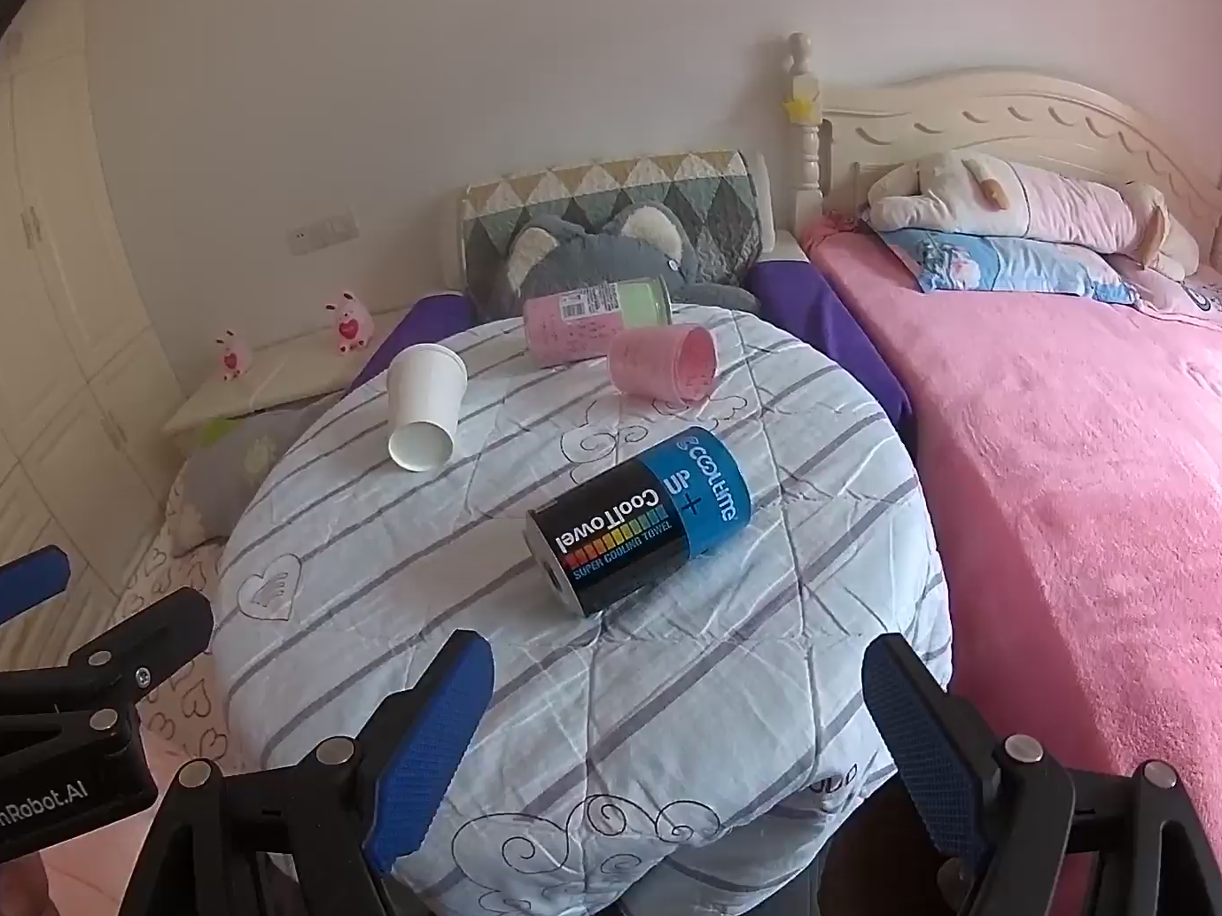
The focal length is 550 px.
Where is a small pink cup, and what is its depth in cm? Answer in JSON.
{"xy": [667, 362], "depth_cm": 40.1}
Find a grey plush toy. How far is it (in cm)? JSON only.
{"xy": [554, 255], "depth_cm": 100.8}
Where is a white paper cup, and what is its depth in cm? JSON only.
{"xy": [426, 375], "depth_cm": 40.1}
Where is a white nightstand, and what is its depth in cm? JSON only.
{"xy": [303, 367], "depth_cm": 121.3}
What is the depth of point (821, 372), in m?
0.456
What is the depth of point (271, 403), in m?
1.119
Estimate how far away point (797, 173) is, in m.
1.143
